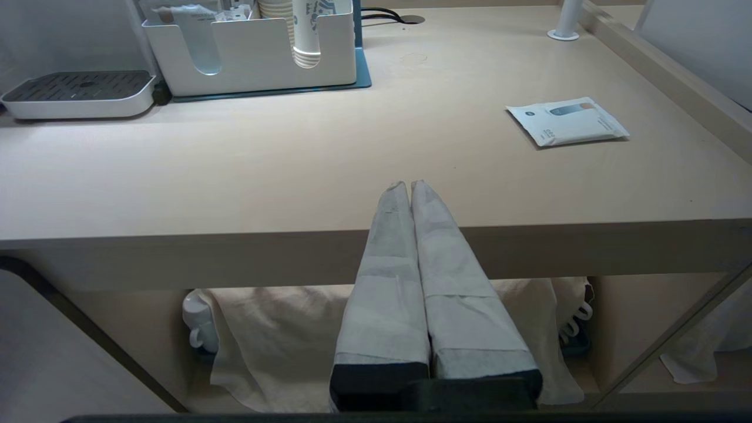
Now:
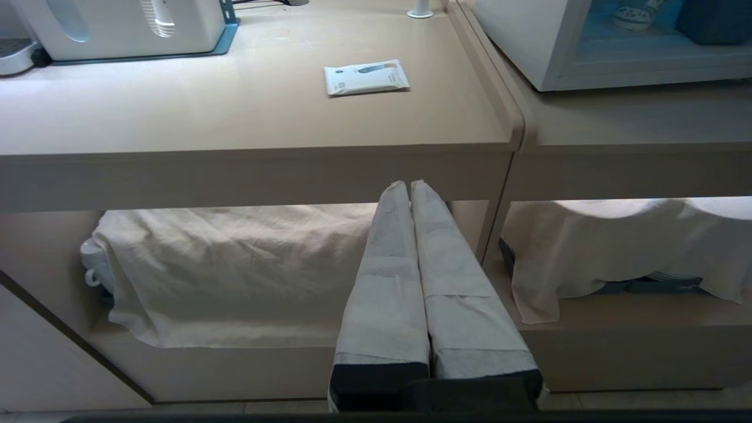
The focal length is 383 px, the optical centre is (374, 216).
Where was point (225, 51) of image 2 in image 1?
[369, 83]
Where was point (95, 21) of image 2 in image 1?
[230, 51]
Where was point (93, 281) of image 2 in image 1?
[197, 341]
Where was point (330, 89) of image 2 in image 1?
[537, 139]
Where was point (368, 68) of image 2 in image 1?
[560, 109]
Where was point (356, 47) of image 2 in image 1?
[521, 78]
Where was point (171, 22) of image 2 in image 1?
[318, 51]
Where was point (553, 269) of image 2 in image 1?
[717, 325]
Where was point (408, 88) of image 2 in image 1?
[627, 136]
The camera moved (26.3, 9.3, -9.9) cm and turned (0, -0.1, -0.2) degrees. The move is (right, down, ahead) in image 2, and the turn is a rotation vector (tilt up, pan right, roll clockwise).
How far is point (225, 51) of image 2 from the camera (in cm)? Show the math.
Same point in image 1: (369, 83)
Lens distortion: small
Without the rotation = (369, 83) rotated by (0, 0.1, 0.2) degrees = (370, 83)
Disparity in x = 370 - 225 = 145 px
Pixels from centre = 370 - 374 = -4 px
Depth = (focal length × move right - pixels from centre × move ahead) / disparity = (383 × 26.3 - (-4) × (-9.9)) / 145 = (10072.9 - 39.6) / 145 = 10033.3 / 145 = 69.2 cm
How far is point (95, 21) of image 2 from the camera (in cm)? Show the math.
Same point in image 1: (230, 51)
Lens distortion: small
Without the rotation = (230, 51) rotated by (0, 0.1, 0.2) degrees = (231, 51)
Disparity in x = 231 - 95 = 136 px
Pixels from centre = 231 - 374 = -143 px
Depth = (focal length × move right - pixels from centre × move ahead) / disparity = (383 × 26.3 - (-143) × (-9.9)) / 136 = (10072.9 - 1415.7) / 136 = 8657.2 / 136 = 63.7 cm
